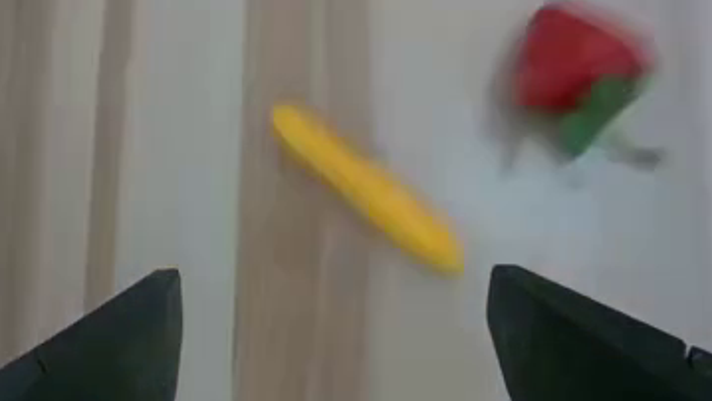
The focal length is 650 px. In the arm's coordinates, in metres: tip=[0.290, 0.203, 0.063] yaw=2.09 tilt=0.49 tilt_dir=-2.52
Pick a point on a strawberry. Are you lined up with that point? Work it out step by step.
Strawberry: at (576, 66)
Going straight down, the gripper lands at: (327, 280)
Gap right in the image ≈ 0.062 m
Gap up in the image ≈ 0.054 m
Image right, in the arm's axes = (cos(yaw), sin(yaw)) = (cos(2.09), sin(2.09)) = (-0.496, 0.868)
Image up, in the arm's axes = (-sin(yaw), cos(yaw)) = (-0.868, -0.496)
Move = gap right × image right + gap up × image up = 0.062 × (-0.496, 0.868) + 0.054 × (-0.868, -0.496) = (-0.078, 0.027) m
Goal = tip + move = (0.290, 0.203) + (-0.078, 0.027) = (0.212, 0.230) m
Length of the move = √((-0.078)² + 0.027²) = 0.083 m
Lined up (within 0.02 m)? 0.083 ≥ 0.02, so no
